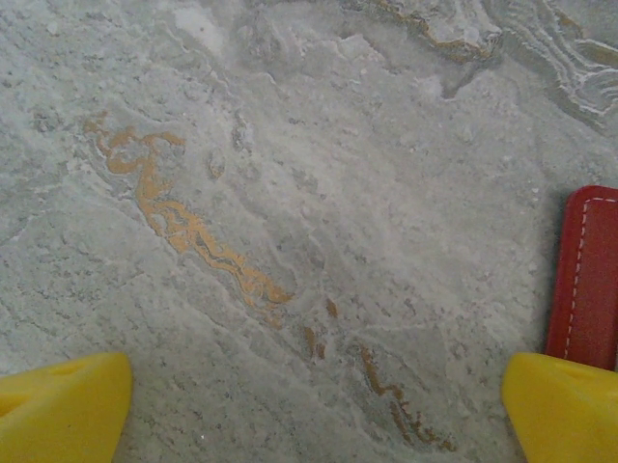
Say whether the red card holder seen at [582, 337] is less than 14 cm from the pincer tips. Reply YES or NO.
YES
